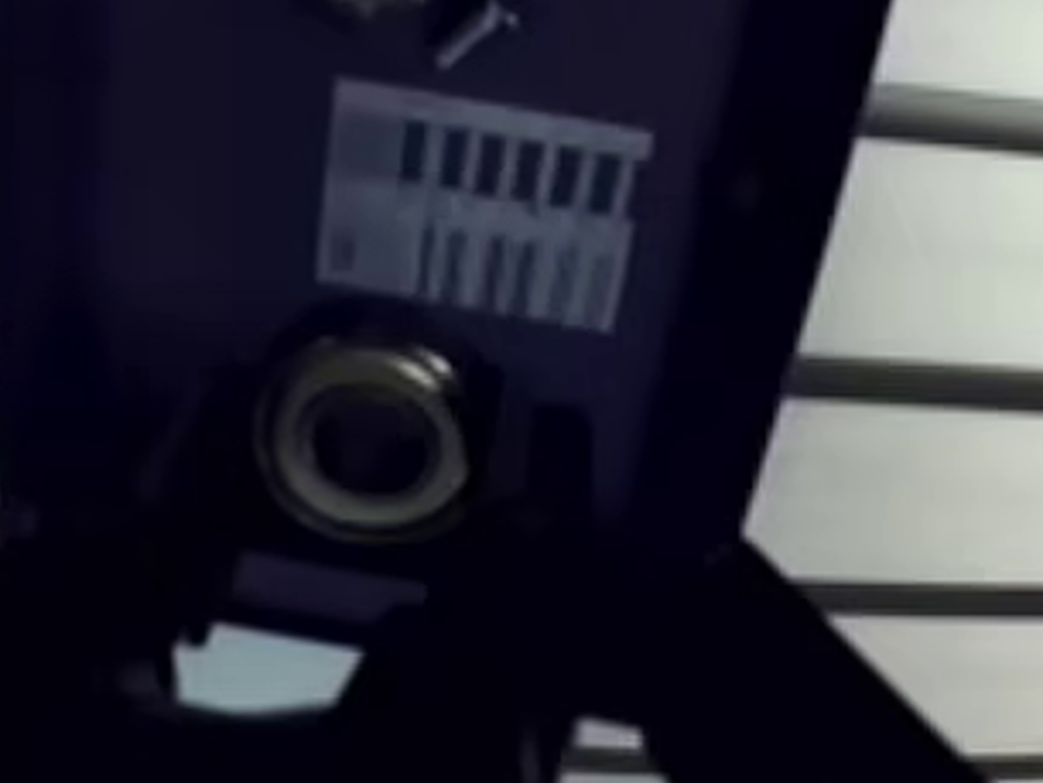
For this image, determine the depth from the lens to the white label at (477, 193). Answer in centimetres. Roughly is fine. Around 21 cm.
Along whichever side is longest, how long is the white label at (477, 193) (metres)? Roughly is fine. Estimated 0.05 m.
